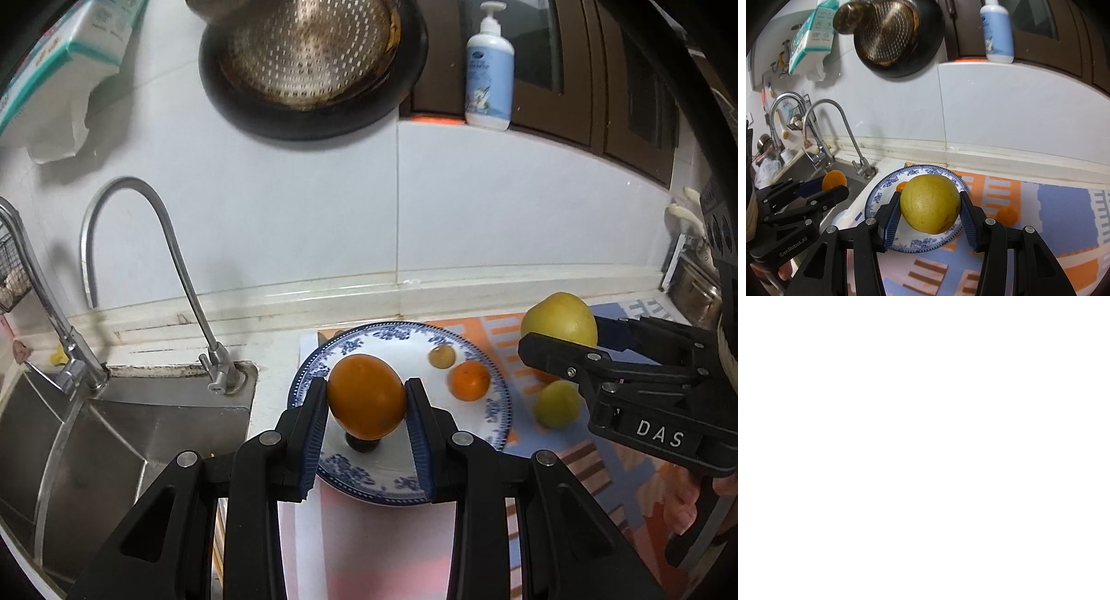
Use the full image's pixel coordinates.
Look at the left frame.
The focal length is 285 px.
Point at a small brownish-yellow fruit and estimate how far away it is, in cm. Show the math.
Location: (442, 356)
Edges: (429, 361), (456, 352)
Size in pixels = √((456 − 429)² + (361 − 352)²) = 28 px
Physical size ≈ 3.0 cm
Distance = focal length × physical size / size in pixels = 285 × 3.0 / 28 = 30.5 cm
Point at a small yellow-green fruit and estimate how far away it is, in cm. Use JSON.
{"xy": [557, 404], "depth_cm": 21.0}
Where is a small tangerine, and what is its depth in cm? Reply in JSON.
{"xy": [469, 380], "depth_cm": 24.6}
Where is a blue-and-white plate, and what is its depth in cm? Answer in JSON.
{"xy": [501, 409], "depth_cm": 24.0}
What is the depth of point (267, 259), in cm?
32.2
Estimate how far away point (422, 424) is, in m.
0.083
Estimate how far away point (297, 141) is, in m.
0.242
